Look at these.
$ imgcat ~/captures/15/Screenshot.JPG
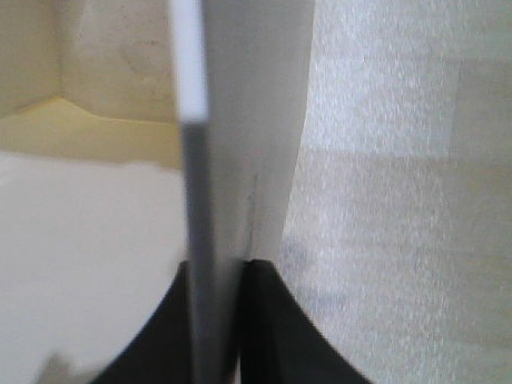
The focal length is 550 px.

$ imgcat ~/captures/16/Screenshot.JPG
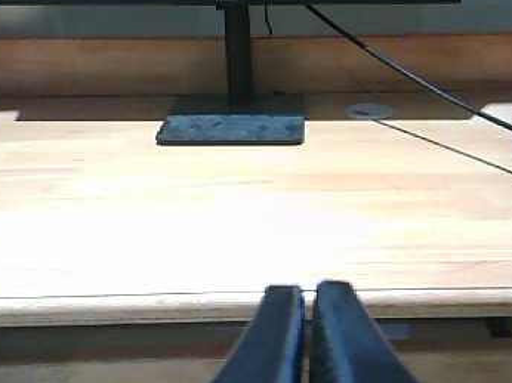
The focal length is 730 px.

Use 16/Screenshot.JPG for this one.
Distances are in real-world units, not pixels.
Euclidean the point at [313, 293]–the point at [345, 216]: 0.16m
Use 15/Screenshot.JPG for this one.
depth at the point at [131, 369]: 0.08m
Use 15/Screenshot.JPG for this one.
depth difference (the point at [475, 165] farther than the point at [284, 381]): 0.62m
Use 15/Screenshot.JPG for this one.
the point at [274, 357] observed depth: 0.08m
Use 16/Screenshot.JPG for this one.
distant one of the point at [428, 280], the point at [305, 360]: the point at [428, 280]
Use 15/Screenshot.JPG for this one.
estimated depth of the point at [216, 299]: 0.10m
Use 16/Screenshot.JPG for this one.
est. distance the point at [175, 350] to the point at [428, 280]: 0.20m
